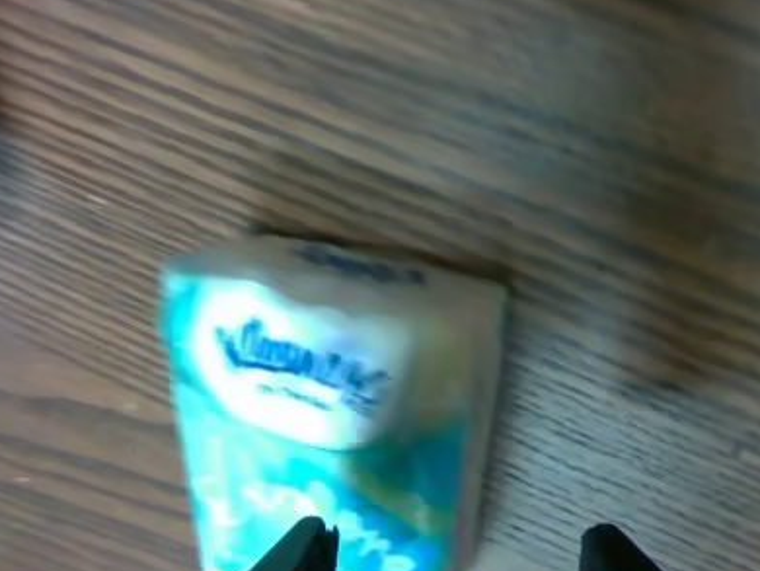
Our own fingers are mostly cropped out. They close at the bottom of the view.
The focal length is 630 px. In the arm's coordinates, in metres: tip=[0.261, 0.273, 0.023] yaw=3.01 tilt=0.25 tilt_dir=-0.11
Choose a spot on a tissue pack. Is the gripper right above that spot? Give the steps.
Tissue pack: at (336, 443)
Spot straight below the gripper: (516, 435)
Offset right in the image ≈ -0.024 m
Offset up in the image ≈ 0.012 m
Image right, in the arm's axes = (cos(yaw), sin(yaw)) = (cos(3.01), sin(3.01)) = (-0.991, 0.131)
Image up, in the arm's axes = (-sin(yaw), cos(yaw)) = (-0.131, -0.991)
Move = offset right · image right + offset up · image up = -0.024 · (-0.991, 0.131) + 0.012 · (-0.131, -0.991) = (0.022, -0.015) m
Goal = tip + move = (0.261, 0.273) + (0.022, -0.015) = (0.283, 0.258) m
Length of the move = √(0.022² + (-0.015)²) = 0.027 m
Lined up (within 0.02 m)? 0.027 ≥ 0.02, so no
